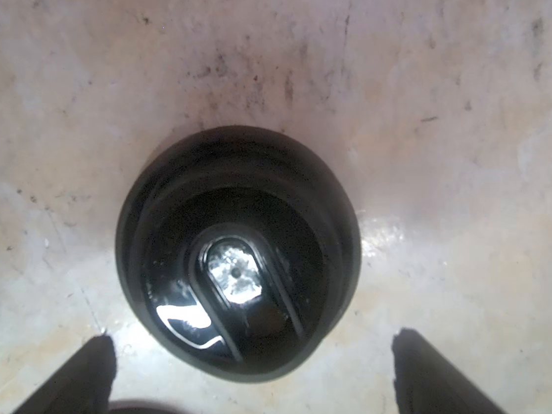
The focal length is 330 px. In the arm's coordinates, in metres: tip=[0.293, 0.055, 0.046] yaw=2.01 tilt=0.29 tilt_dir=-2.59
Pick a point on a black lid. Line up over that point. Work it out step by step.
Black lid: pixel (237, 251)
Going straight down, the gripper lands at: (254, 319)
Gap right in the picture ≈ -0.005 m
Gap up in the picture ≈ 0.024 m
Picture right, in the arm's axes = (cos(yaw), sin(yaw)) = (cos(2.01), sin(2.01)) = (-0.425, 0.905)
Picture up, in the arm's axes = (-sin(yaw), cos(yaw)) = (-0.905, -0.425)
Move = gap right · picture right + gap up · picture up = -0.005 · (-0.425, 0.905) + 0.024 · (-0.905, -0.425) = (-0.020, -0.015) m
Target = tip + move = (0.293, 0.055) + (-0.020, -0.015) = (0.273, 0.040) m
Length of the move = √((-0.020)² + (-0.015)²) = 0.025 m
Lined up before the move (within 0.02 m)? 0.025 ≥ 0.02, so no
